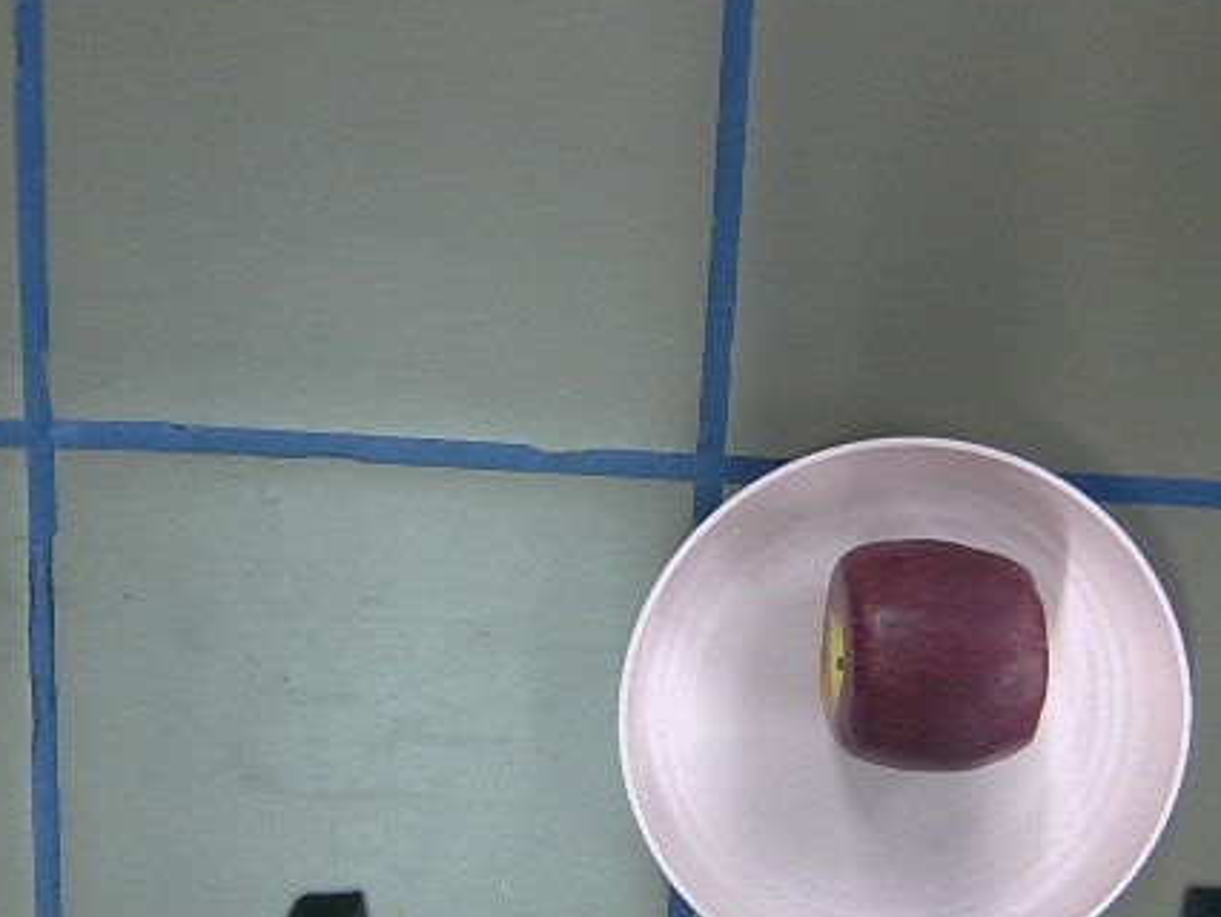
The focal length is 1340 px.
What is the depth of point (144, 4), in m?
0.45
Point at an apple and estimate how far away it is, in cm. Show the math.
Position in the image: (938, 654)
Opposite edges: (932, 540), (932, 772)
Size in pixels = 772 - 540 = 232 px
Actual size ≈ 7.2 cm
Depth = focal length * actual size / size in pixels = 1340 * 7.2 / 232 = 41.6 cm
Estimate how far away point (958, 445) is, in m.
0.44
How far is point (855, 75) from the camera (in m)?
0.45
